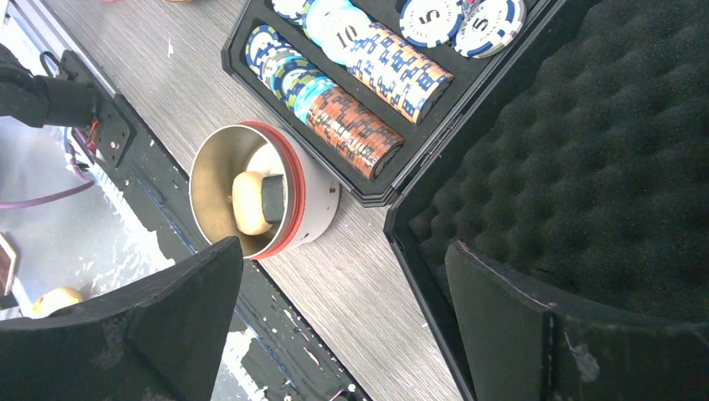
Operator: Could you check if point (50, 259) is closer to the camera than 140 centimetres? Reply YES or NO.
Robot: YES
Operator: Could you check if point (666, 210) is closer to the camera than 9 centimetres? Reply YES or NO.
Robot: NO
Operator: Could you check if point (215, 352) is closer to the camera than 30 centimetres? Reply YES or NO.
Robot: YES
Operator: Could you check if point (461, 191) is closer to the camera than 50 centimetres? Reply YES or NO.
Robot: YES
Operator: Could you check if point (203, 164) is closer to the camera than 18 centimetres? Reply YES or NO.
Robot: NO
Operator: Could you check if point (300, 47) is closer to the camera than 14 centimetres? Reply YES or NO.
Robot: NO
